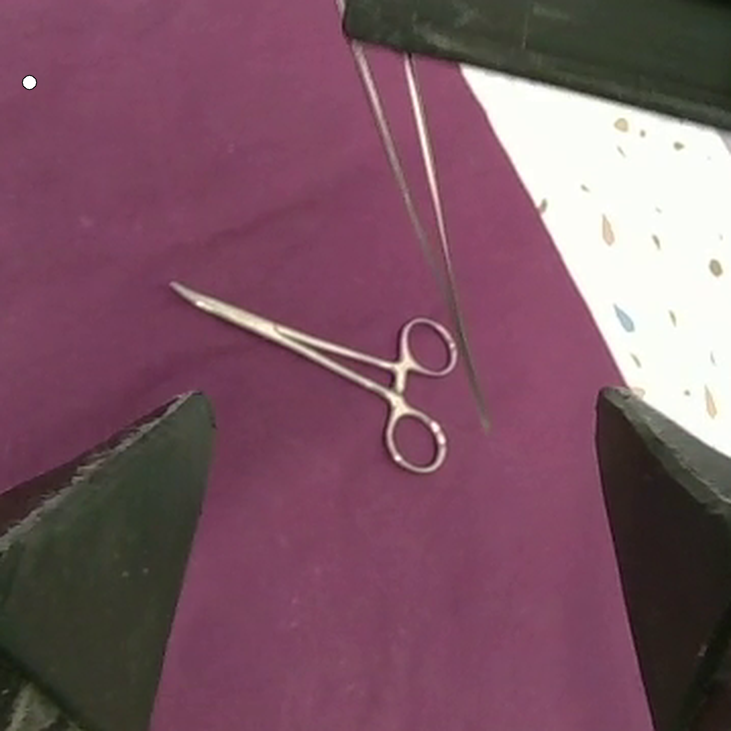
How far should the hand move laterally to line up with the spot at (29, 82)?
Left 12.8 centimeters.

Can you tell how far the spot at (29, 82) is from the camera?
25.7 centimeters.

